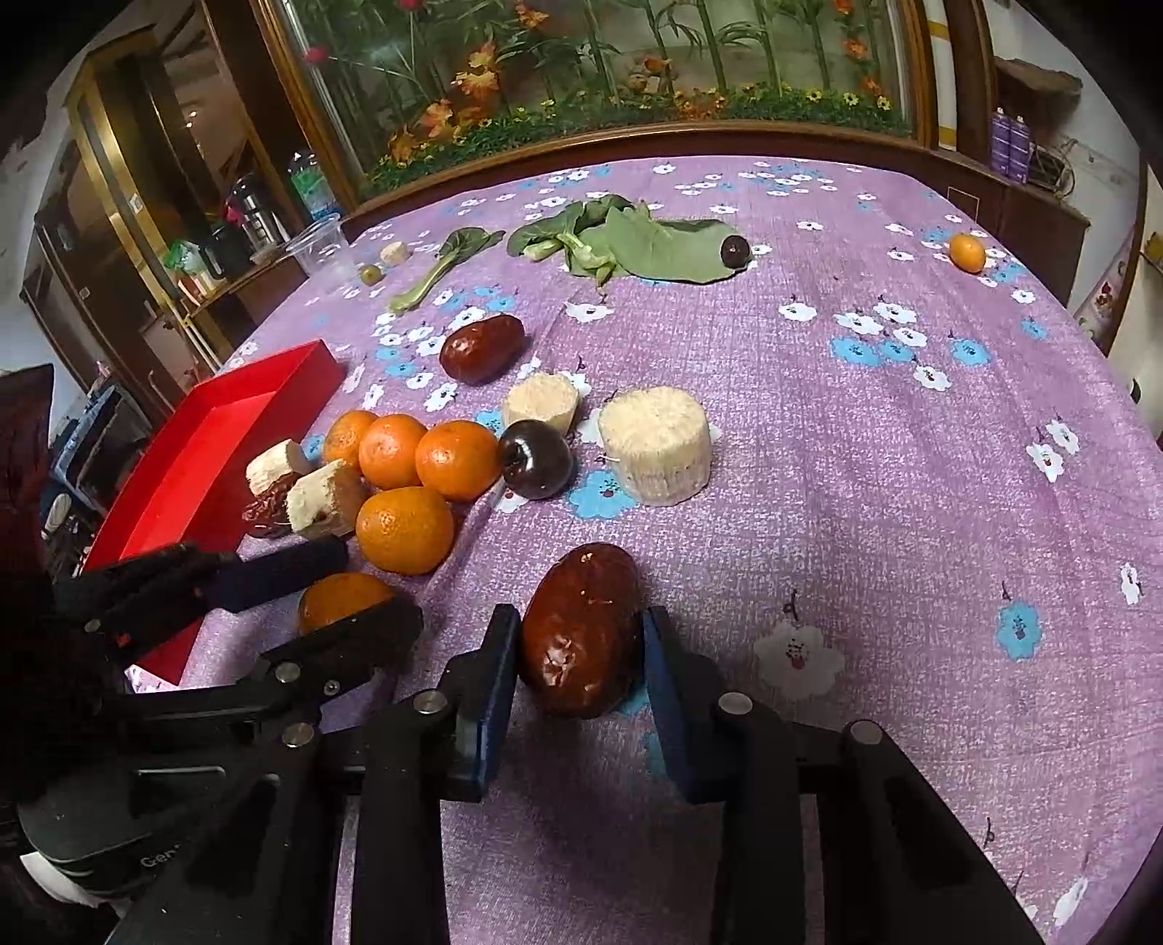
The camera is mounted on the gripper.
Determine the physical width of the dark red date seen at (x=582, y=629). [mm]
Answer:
31 mm.
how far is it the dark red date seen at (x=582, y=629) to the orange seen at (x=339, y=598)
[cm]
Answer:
8.4 cm.
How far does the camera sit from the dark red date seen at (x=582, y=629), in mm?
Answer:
105 mm.
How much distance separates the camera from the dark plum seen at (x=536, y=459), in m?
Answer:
0.156 m.
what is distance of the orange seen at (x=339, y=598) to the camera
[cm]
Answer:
13.1 cm.
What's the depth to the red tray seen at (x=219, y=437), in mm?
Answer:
297 mm.
